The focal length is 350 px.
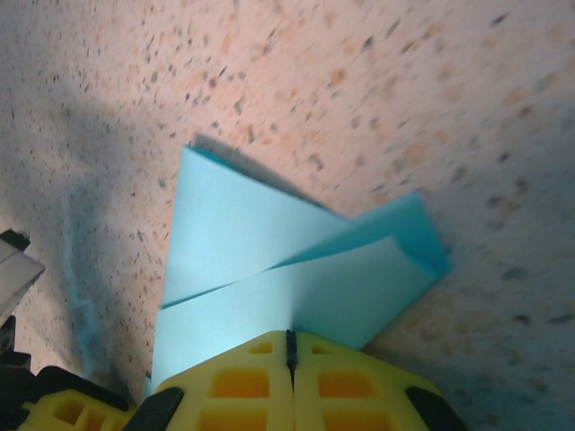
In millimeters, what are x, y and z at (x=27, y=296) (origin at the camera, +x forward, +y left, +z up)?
(231, 174, -52)

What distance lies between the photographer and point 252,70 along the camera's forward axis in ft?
0.299

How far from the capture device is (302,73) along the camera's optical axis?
0.270ft

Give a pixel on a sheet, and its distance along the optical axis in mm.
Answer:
[229,242], 103 mm

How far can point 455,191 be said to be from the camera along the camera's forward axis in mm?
66

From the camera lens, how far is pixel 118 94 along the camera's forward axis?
0.131 meters

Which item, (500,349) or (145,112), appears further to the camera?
(145,112)

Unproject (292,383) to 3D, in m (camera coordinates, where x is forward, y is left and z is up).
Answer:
(0.065, -0.001, -0.031)

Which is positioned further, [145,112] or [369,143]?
[145,112]

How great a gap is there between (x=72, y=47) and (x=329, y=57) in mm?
128

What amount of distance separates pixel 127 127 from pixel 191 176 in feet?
0.139

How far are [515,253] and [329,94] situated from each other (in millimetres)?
49

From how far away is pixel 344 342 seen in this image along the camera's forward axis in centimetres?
8.5

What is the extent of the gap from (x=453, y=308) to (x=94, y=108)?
14.8cm

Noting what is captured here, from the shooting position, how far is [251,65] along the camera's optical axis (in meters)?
0.091

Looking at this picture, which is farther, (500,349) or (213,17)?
(213,17)

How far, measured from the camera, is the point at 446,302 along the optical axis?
7.0 cm

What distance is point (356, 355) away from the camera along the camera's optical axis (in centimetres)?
7.5
